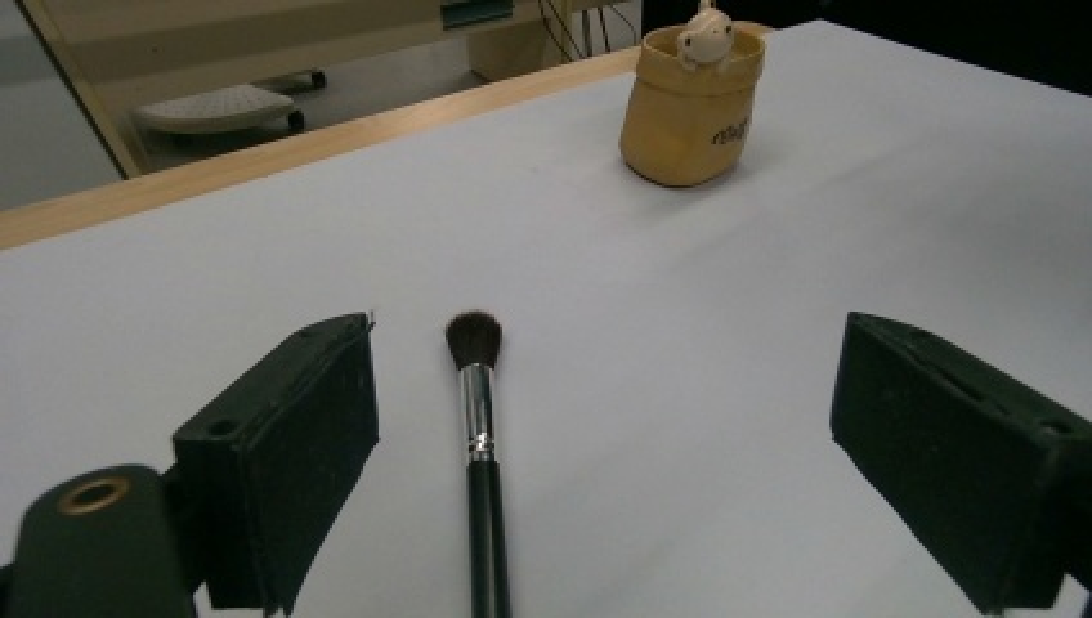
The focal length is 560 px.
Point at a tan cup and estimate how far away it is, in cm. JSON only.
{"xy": [691, 109], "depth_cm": 32.4}
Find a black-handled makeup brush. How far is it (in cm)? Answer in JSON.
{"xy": [477, 426], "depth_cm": 21.5}
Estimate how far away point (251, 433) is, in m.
0.063
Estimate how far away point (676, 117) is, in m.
0.330
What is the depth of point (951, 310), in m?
0.275
